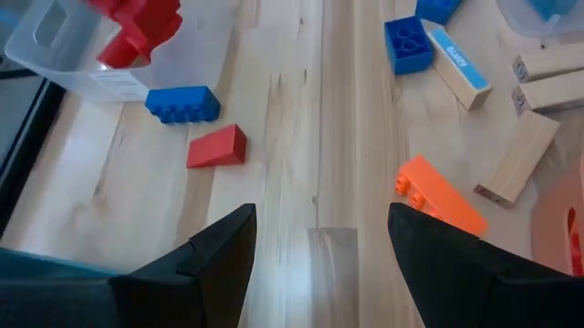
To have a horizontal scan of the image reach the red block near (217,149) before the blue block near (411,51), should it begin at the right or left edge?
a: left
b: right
a
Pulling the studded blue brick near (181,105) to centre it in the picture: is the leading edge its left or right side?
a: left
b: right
b
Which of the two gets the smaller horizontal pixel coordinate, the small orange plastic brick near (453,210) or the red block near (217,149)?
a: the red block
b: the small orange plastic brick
a
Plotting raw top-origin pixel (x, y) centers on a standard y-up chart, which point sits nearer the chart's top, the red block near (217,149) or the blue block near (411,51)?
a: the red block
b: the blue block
a
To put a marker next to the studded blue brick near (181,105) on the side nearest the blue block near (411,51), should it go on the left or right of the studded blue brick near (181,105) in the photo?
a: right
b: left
a
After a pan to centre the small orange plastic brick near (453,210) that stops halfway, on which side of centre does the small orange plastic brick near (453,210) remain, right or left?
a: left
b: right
b
